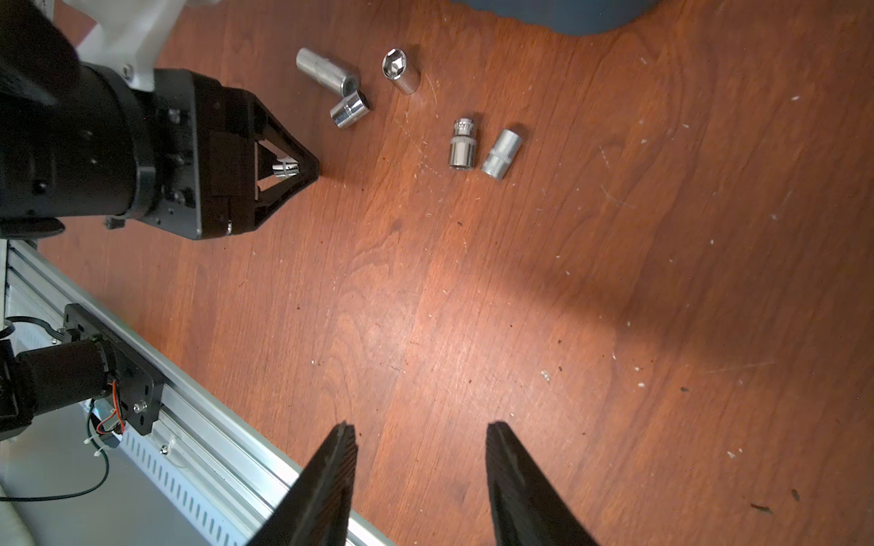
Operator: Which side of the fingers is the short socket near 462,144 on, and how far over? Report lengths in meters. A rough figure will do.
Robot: 0.02 meters to the right
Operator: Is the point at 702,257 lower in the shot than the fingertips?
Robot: No
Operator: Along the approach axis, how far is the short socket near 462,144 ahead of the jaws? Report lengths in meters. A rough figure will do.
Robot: 0.12 meters
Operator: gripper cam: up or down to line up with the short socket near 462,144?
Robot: Up
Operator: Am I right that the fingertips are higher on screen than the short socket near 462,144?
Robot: No
